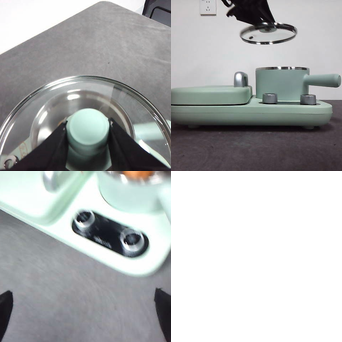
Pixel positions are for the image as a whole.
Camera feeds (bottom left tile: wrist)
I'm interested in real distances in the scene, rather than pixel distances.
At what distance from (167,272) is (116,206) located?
5.44 inches

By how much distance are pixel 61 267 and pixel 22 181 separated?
169 millimetres

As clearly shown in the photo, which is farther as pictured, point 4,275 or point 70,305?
point 4,275

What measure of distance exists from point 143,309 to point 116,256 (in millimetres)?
96

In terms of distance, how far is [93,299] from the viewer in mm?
366

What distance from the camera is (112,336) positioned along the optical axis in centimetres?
33.9

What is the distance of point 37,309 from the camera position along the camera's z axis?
37.5 cm

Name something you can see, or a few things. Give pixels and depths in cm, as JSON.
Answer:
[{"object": "bench", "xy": [70, 289], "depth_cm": 37.9}]

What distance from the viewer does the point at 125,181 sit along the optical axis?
277 mm

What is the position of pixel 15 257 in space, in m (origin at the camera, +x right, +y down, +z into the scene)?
(-0.137, 0.001, 0.421)

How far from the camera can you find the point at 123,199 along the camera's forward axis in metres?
0.319

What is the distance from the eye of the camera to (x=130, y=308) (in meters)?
0.350

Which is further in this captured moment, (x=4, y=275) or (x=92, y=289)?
(x=4, y=275)

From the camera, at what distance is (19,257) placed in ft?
1.376

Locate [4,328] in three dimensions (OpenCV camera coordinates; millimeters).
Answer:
(-42, 37, 114)

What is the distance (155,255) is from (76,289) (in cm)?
14.5

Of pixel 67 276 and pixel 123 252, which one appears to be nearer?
pixel 123 252

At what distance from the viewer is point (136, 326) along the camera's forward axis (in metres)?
0.339
